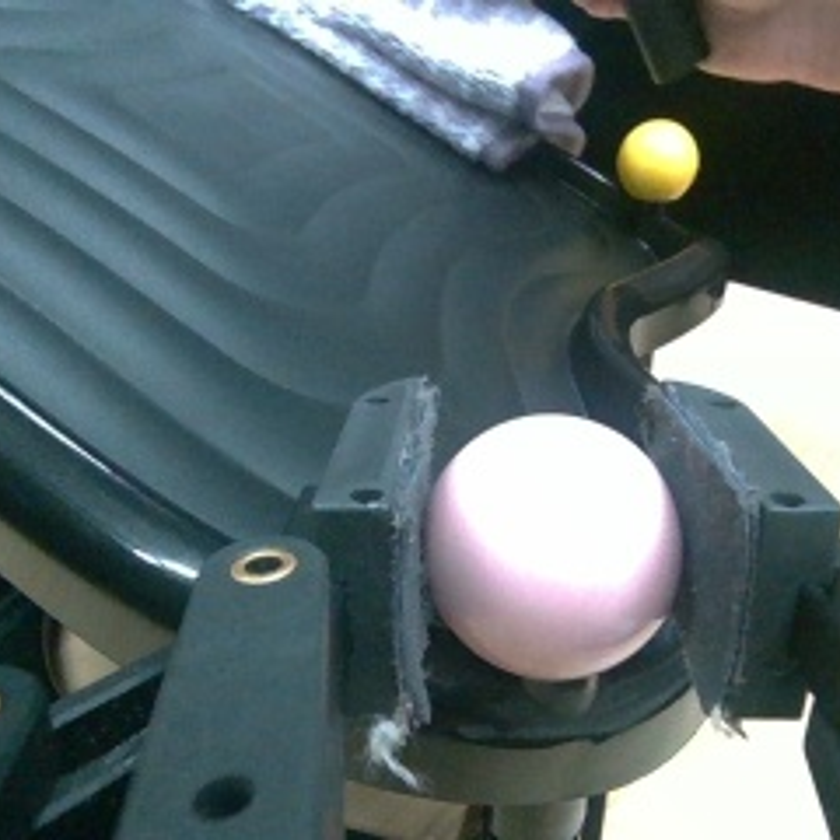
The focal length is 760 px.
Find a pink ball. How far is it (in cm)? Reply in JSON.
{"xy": [551, 519], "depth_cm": 9.0}
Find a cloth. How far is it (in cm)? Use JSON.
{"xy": [474, 64], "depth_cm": 28.5}
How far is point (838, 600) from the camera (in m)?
0.071
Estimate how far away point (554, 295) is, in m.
0.253
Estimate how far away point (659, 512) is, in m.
0.093
